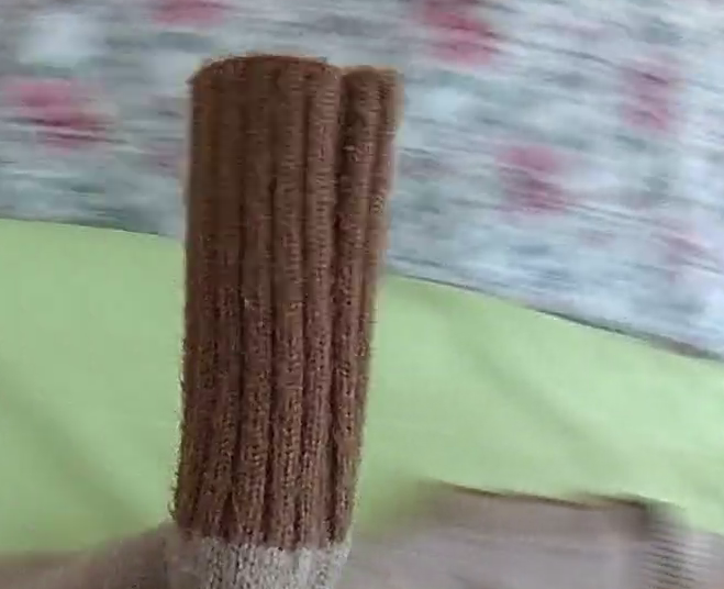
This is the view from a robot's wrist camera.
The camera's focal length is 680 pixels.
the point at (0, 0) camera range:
34 centimeters
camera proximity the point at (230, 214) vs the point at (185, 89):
The point at (230, 214)
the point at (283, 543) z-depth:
8 centimeters
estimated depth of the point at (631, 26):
40 centimeters
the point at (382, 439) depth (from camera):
37 centimeters
